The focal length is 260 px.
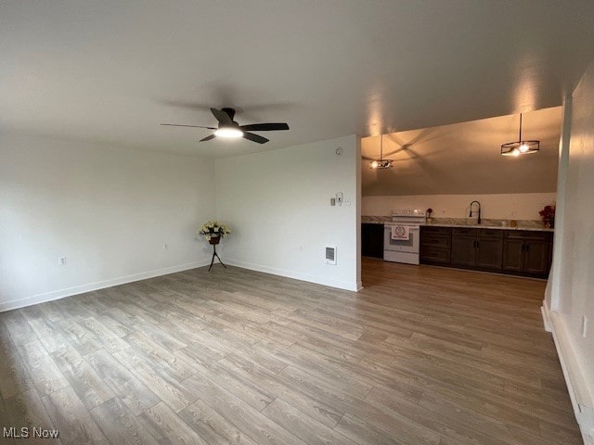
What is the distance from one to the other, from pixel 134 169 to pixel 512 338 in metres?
6.09

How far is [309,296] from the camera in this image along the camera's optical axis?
4.00 metres

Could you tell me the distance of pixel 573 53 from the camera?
5.84ft

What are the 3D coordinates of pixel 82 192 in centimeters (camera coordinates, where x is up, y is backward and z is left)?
(50, -428, 353)

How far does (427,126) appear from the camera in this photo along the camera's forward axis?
3.55m

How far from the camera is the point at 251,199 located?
5.58 meters

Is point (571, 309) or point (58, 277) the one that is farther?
point (58, 277)

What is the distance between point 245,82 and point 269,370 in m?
2.48

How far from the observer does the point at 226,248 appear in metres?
6.18

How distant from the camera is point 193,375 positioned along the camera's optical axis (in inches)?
86.7

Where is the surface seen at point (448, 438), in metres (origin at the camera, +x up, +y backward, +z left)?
(-1.31, -1.58, -0.92)

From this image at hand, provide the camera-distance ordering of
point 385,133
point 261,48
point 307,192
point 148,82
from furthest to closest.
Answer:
point 307,192, point 385,133, point 148,82, point 261,48

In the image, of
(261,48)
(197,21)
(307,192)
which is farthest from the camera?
(307,192)

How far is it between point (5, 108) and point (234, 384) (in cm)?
356

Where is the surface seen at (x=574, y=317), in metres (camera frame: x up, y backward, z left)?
(-0.79, -2.17, -2.31)

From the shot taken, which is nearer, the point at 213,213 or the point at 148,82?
the point at 148,82

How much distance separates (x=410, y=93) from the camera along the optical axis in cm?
246

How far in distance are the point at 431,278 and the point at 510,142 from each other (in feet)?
8.58

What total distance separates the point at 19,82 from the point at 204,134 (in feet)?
6.52

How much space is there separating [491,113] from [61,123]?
5.17m

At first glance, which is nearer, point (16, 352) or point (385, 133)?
point (16, 352)

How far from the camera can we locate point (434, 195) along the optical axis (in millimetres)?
6109

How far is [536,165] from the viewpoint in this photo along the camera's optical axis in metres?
4.51
